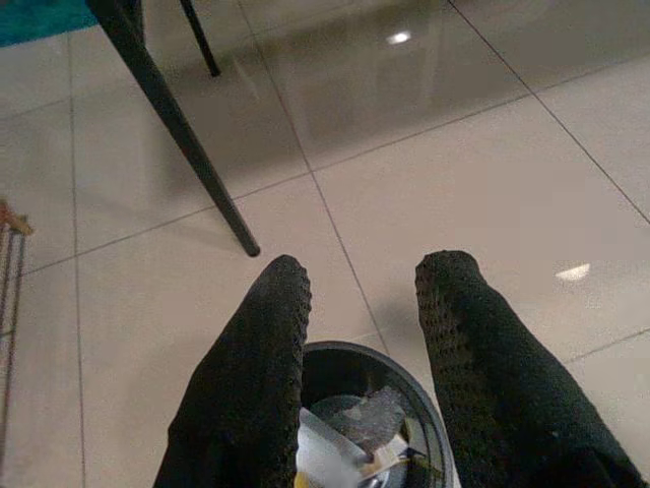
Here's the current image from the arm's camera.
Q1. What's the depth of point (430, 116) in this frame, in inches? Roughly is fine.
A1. 36 inches

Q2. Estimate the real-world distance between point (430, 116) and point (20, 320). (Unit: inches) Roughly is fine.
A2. 37 inches

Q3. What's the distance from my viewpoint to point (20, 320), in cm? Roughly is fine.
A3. 80 centimetres

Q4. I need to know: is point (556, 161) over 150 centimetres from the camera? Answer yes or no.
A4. no

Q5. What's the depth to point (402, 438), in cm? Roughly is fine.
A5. 53 centimetres

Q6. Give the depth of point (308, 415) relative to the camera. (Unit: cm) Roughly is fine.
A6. 54 centimetres

